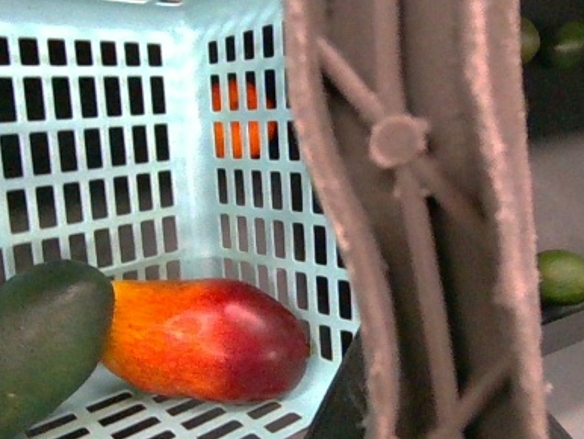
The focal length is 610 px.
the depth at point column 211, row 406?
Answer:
about 29.9 cm
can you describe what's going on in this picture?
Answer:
a pale blue basket with slotted sides has a red and orange fruit and a dark green one lying in it. a brownish gripper finger runs down in front of the basket's right side. something orange shows through the slots, and there are a few green things off to the right.
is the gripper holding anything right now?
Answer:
nothing that i can see
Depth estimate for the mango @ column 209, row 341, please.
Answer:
about 29.1 cm
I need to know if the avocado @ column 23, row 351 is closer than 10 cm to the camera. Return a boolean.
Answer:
false
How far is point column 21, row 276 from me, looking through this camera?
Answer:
about 28.4 cm
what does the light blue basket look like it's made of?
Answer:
plastic
